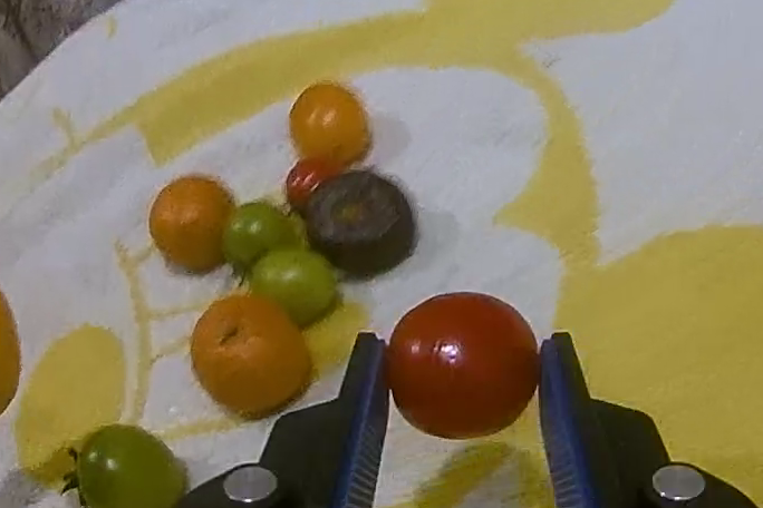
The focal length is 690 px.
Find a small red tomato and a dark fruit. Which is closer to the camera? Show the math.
Small red tomato: at (462, 361), depth ≈ 11.9 cm
Dark fruit: at (356, 215), depth ≈ 24.9 cm
Depths: 11.9 < 24.9
Answer: small red tomato
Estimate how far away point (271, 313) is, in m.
0.214
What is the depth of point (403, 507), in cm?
18.1
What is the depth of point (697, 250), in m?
0.227
